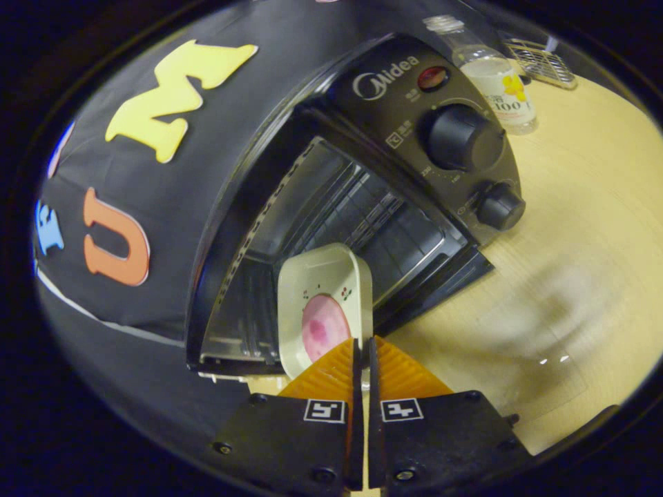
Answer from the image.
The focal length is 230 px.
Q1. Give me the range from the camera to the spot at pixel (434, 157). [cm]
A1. Roughly 8.5 centimeters

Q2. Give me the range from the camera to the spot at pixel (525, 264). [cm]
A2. Roughly 14.2 centimeters

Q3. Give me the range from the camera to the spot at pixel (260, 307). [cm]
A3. Roughly 29.8 centimeters

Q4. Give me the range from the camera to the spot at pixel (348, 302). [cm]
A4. Roughly 17.0 centimeters

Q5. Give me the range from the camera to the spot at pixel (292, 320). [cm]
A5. Roughly 22.3 centimeters

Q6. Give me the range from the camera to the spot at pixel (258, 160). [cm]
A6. Roughly 7.7 centimeters

